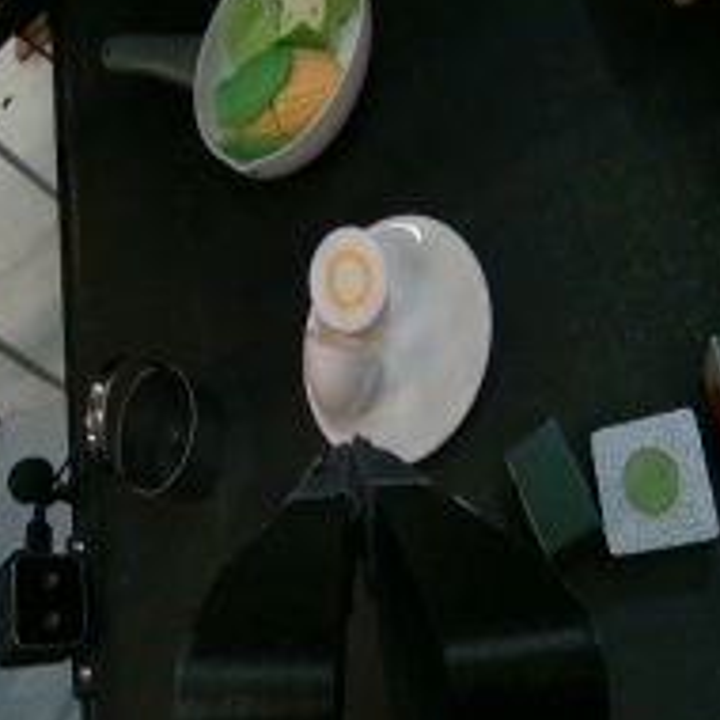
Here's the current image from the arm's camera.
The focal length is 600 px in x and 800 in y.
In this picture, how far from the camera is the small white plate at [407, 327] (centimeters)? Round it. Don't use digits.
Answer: thirty-one centimetres
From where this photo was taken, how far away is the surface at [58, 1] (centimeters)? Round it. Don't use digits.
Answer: fifty-six centimetres
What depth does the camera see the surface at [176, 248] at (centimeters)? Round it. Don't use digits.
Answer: forty centimetres
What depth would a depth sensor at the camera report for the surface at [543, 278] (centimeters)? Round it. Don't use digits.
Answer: twenty-nine centimetres
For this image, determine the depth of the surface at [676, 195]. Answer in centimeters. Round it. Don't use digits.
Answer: twenty-eight centimetres
